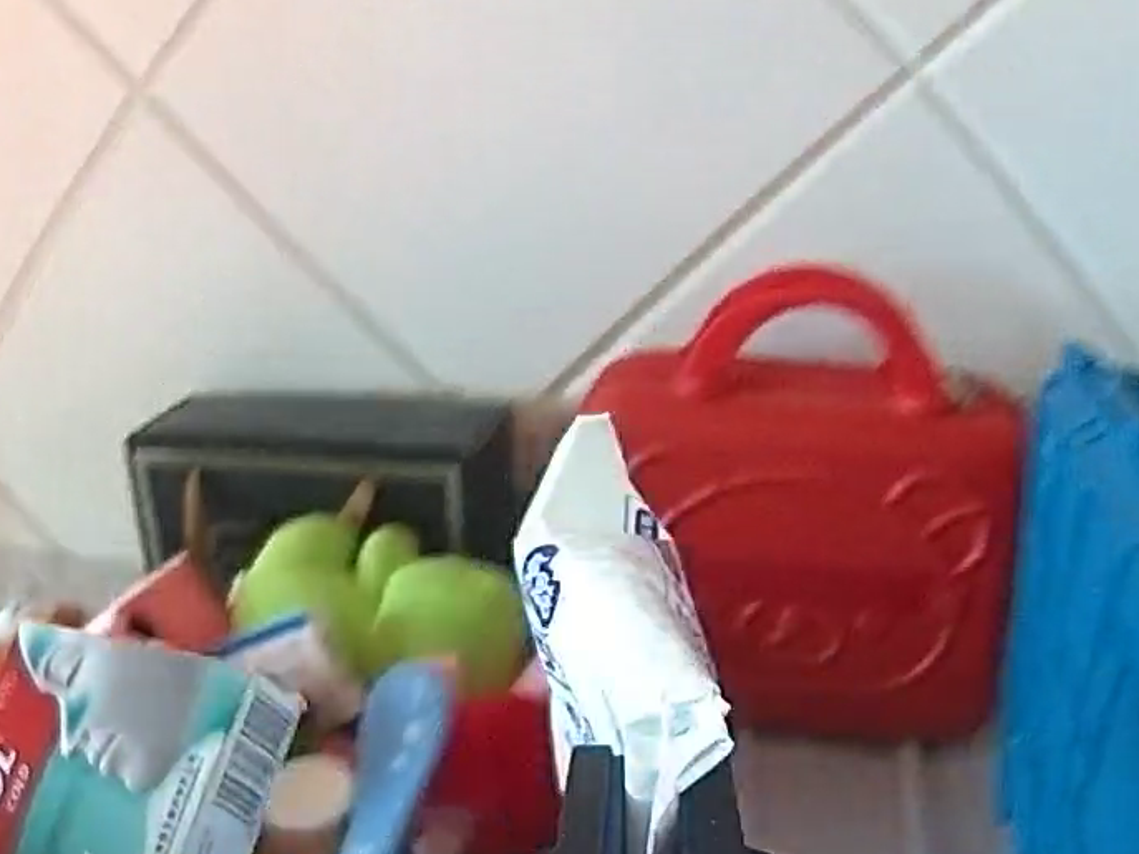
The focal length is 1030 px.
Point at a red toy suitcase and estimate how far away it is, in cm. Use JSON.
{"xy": [838, 509], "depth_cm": 58.3}
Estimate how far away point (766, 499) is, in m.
0.589
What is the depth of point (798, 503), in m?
0.587
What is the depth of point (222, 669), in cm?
18.2
